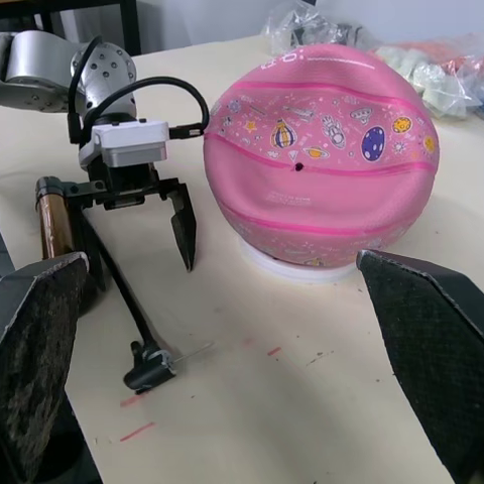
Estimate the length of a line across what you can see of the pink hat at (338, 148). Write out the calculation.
True size ~ 14.8 cm
Endpoints: (219, 205), (423, 108)
Apparent size = sqrt((423 - 219)**2 + (205 - 108)**2) = 226 px
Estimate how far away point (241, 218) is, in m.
0.284
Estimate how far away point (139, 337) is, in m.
0.272
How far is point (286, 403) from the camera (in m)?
0.232
